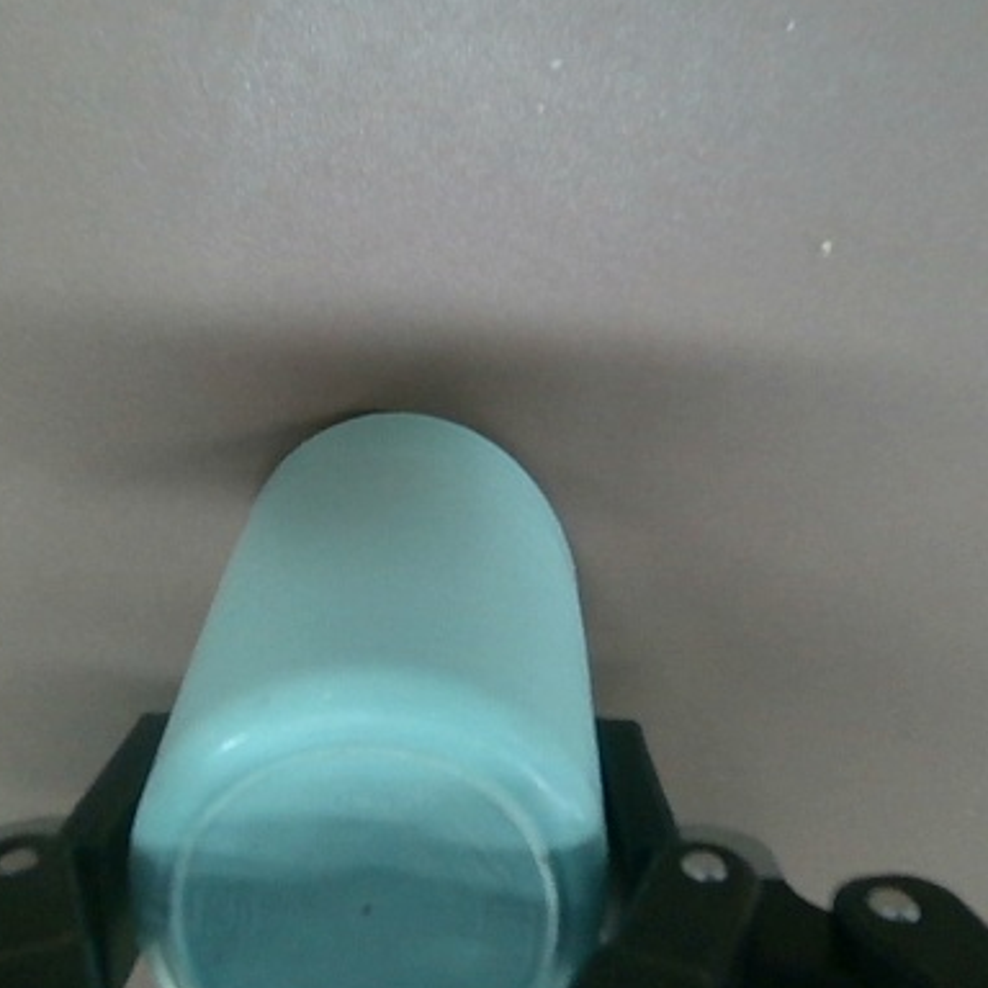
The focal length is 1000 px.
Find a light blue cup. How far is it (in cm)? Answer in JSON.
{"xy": [366, 840], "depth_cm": 10.8}
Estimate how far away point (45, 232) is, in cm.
18.1
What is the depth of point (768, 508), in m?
0.191
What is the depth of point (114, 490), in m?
0.190
